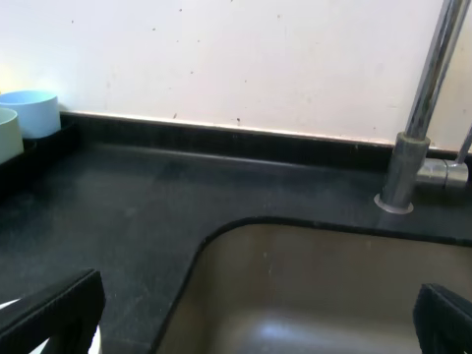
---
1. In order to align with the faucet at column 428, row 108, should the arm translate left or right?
Right for the faucet at column 428, row 108.
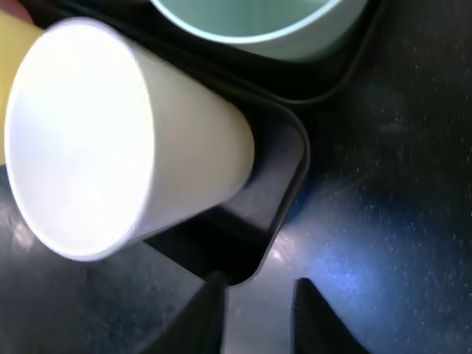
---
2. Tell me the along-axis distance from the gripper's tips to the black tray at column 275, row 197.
Approximately 8.9 centimetres.
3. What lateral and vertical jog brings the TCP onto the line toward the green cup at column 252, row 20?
0.6 centimetres to the left and 7.1 centimetres up to line up with the green cup at column 252, row 20.
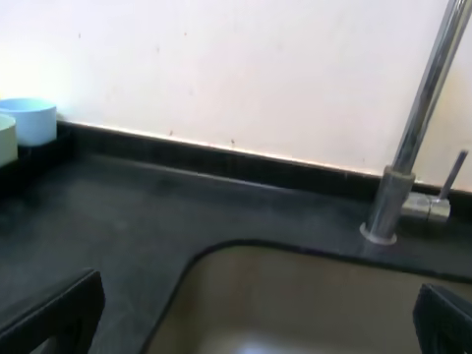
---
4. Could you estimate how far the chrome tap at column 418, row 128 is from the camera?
Estimated at 37.2 centimetres.
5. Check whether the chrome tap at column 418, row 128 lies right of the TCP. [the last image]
yep
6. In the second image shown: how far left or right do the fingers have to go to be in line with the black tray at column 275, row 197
0.8 centimetres to the right, roughly.
